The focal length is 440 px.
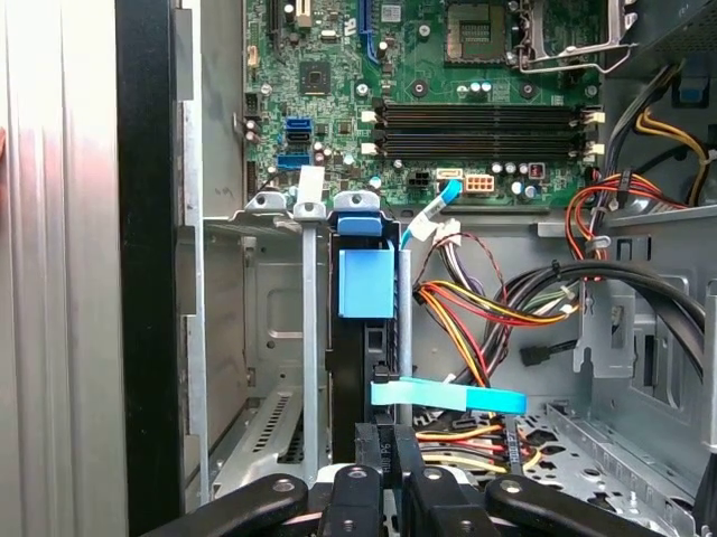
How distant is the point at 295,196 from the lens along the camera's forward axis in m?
0.301

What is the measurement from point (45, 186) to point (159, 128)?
23.9 centimetres

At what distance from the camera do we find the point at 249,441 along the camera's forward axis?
0.230 m

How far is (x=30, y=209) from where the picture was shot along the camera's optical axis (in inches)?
12.73

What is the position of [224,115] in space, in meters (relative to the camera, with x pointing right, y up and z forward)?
(-0.081, 0.096, 0.267)

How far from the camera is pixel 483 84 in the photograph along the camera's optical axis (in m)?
0.297

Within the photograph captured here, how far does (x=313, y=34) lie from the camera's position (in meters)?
0.300

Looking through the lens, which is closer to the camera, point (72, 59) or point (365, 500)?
point (365, 500)

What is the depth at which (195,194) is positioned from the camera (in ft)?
0.515

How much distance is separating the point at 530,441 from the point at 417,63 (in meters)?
0.259

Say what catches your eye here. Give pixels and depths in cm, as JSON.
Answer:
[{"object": "motherboard", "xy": [448, 102], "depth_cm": 30.2}, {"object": "disk", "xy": [366, 323], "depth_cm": 17.2}, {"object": "grey metal divider", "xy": [310, 337], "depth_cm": 17.3}]

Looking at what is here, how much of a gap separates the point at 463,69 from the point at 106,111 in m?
0.258

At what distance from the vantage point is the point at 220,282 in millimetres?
262

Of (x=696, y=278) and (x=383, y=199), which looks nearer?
(x=696, y=278)

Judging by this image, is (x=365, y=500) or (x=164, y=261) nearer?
(x=365, y=500)

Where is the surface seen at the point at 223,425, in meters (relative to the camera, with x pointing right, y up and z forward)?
(-0.077, -0.087, 0.252)

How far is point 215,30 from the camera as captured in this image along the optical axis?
0.253 metres

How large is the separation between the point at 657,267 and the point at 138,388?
26.7 cm
